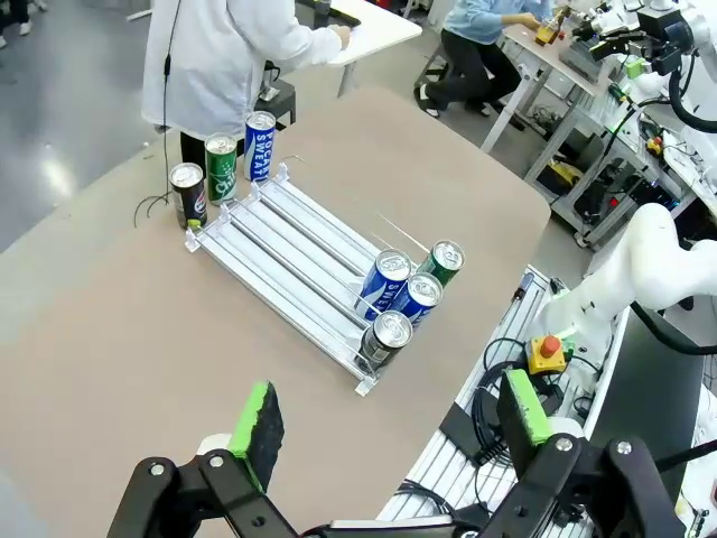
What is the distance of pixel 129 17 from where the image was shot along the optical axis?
2.55m

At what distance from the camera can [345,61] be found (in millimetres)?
1094

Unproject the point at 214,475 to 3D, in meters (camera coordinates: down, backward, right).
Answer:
(0.051, -0.090, -0.036)

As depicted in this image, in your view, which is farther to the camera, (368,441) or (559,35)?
(559,35)

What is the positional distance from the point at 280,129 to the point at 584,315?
5.531 feet

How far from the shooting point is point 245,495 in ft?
0.28

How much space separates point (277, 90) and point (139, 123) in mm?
924

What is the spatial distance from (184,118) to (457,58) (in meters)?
1.91

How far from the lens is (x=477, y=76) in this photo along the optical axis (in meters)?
2.19

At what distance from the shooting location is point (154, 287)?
1.932 ft

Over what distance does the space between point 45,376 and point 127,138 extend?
1844mm

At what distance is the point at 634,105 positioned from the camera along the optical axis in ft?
5.19

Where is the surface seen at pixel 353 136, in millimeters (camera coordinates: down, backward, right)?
(-312, -888, -10)

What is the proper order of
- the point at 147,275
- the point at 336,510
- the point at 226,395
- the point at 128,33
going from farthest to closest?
the point at 128,33 → the point at 147,275 → the point at 226,395 → the point at 336,510

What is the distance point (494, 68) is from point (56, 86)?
2.96 m

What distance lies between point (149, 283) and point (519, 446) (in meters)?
0.62

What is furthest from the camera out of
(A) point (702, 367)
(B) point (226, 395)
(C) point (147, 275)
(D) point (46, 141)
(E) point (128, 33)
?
(E) point (128, 33)

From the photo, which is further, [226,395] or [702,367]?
[702,367]

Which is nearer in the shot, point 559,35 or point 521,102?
point 559,35

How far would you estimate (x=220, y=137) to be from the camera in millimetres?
614

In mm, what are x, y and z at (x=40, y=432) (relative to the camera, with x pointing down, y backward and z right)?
(230, -425, -460)

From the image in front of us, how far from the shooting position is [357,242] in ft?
2.38

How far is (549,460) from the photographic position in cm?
8.3
